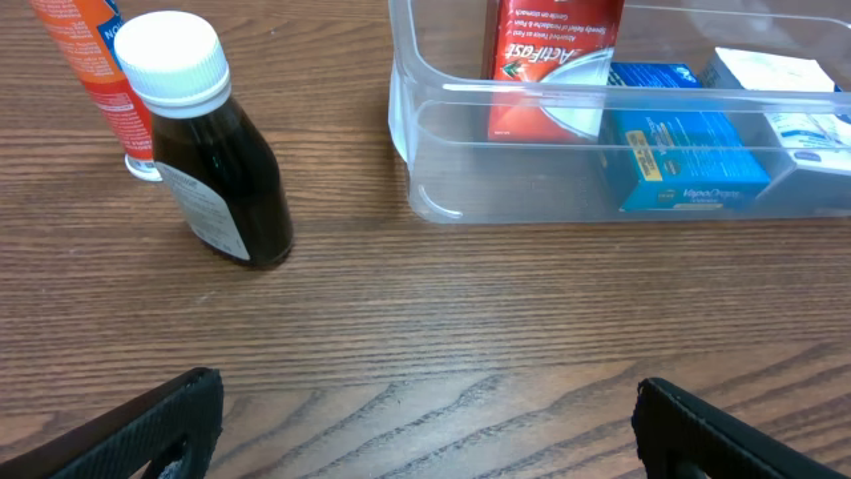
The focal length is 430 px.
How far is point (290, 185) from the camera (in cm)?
24.4
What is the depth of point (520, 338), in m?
0.208
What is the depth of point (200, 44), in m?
0.131
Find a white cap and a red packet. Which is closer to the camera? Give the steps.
White cap: pixel (169, 53), depth: about 12.7 cm
Red packet: pixel (553, 41), depth: about 23.7 cm
Comparison: 12.7 < 23.7
Closer to the camera: white cap
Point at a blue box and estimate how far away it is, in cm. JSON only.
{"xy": [662, 177], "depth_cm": 22.4}
